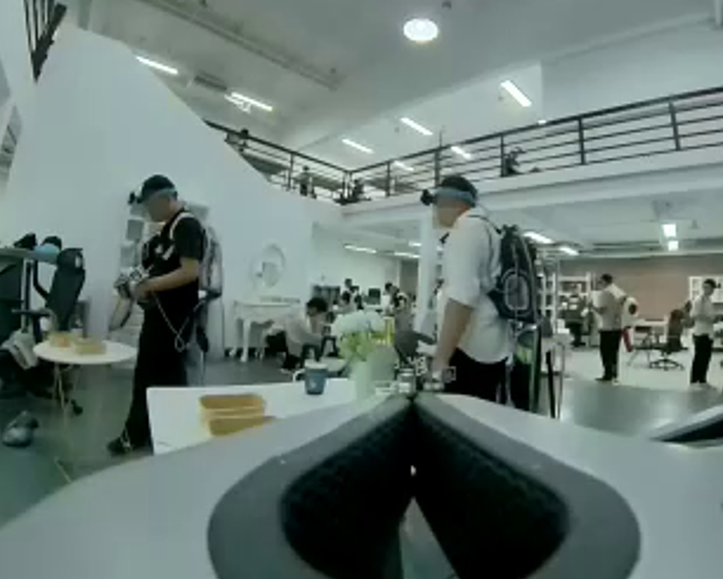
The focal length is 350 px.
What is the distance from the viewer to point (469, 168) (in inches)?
217.20

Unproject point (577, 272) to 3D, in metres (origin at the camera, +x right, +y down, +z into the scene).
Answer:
(3.472, -0.177, 5.108)

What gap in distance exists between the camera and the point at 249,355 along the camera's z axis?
4713mm

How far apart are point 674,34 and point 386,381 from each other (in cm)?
550.3

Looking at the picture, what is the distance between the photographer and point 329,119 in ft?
21.63

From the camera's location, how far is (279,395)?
1.12 m

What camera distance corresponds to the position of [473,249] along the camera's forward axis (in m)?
1.39

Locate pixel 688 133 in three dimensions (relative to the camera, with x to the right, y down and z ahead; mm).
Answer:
(3933, -1750, 2933)

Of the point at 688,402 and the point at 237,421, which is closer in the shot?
the point at 237,421

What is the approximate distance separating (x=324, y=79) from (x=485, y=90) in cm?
315.1

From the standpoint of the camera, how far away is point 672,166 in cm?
301.1

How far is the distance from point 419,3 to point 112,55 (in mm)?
4405

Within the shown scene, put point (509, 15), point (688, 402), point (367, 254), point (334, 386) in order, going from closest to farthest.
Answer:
1. point (334, 386)
2. point (688, 402)
3. point (509, 15)
4. point (367, 254)

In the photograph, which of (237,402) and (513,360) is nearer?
(237,402)

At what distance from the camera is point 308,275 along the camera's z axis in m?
5.60

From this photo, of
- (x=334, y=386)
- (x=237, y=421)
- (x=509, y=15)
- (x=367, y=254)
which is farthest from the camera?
(x=367, y=254)

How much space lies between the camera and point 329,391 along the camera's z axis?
120.3 cm

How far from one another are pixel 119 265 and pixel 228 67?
14.353ft

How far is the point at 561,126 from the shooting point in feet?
13.84

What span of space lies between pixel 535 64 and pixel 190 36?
5764 mm

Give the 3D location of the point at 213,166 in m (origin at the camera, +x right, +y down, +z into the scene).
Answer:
(-1.989, -1.565, 4.397)

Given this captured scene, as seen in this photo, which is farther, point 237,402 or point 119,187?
point 119,187

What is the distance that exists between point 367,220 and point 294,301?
2109 millimetres
